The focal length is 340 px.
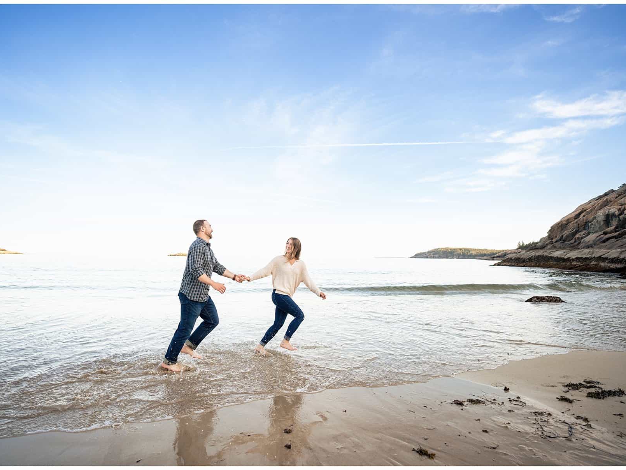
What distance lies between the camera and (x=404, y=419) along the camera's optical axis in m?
3.85

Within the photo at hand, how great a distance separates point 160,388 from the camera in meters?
4.63

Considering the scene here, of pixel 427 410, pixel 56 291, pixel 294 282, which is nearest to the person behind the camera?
pixel 427 410

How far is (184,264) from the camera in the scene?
50.4m

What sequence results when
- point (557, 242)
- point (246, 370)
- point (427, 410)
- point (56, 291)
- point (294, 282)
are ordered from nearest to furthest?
point (427, 410) → point (246, 370) → point (294, 282) → point (56, 291) → point (557, 242)

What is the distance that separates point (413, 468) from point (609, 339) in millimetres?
8279

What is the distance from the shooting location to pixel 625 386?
5131mm

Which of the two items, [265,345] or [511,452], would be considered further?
[265,345]

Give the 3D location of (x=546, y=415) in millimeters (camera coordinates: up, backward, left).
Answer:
(-2106, -4073, -2702)

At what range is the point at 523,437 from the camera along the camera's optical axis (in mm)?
3487

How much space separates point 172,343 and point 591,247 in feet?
184

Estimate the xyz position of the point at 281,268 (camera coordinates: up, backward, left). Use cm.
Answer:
(-67, -657, 62)

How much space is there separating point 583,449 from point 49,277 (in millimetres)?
31346

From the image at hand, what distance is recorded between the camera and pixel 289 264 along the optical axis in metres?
6.59

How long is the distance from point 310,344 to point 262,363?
1.77 metres

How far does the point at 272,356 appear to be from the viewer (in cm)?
641

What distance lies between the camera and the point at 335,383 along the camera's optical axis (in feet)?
16.5

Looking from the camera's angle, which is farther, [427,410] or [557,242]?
[557,242]

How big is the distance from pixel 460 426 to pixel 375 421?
88 cm

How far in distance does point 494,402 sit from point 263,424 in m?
2.97

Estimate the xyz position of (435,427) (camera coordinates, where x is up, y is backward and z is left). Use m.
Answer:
(-2.04, -3.65, -1.28)

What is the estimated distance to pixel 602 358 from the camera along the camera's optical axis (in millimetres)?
6688
